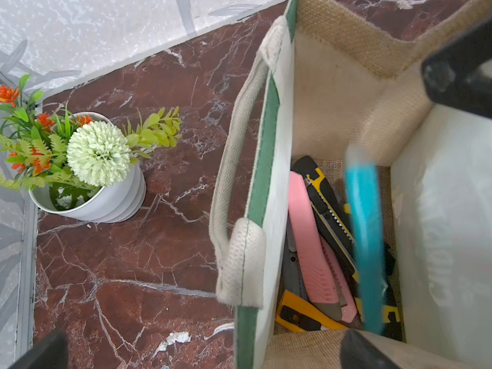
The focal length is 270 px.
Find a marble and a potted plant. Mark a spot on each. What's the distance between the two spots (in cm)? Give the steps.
Marble: at (126, 278), depth ≈ 38.7 cm
Potted plant: at (73, 158), depth ≈ 26.9 cm
Difference across the image ≈ 14.9 cm
Depth difference = 38.7 - 26.9 = 11.8 cm
Straight-line distance = sqrt(difference across the image^2 + depth difference^2) = sqrt(14.9^2 + 11.8^2) = 19.0 cm
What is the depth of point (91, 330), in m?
0.375
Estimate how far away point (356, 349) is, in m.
0.085
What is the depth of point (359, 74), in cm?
18.7
